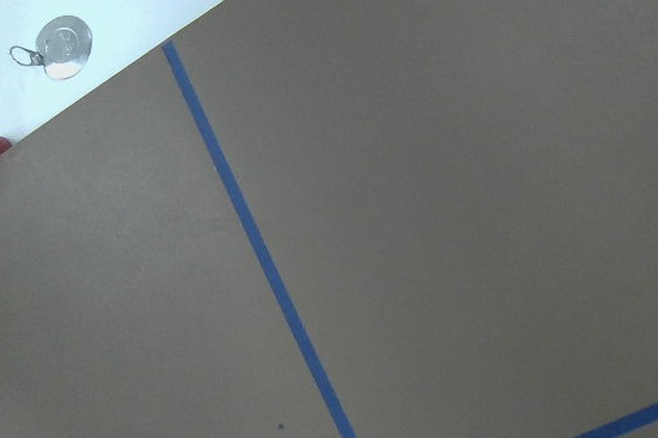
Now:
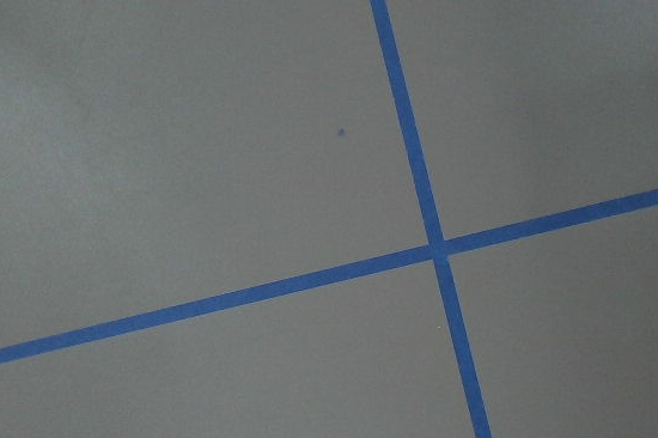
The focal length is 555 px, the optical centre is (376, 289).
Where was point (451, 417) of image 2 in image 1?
out of view
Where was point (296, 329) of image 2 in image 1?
out of view
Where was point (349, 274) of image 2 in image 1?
out of view
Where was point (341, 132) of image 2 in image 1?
[282, 427]
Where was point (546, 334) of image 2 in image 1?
out of view
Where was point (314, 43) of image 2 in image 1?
[243, 352]
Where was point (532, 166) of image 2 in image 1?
[455, 432]
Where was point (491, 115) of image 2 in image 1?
[407, 390]
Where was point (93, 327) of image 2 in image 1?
out of view
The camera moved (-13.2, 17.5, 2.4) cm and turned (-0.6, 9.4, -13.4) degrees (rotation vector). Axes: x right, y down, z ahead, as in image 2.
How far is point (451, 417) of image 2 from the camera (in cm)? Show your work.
In image 1: out of view, so can't triangulate
Depth by eye ≈ 35.6 cm
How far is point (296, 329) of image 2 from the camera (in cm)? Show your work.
In image 1: out of view, so can't triangulate
Depth by eye ≈ 36.5 cm
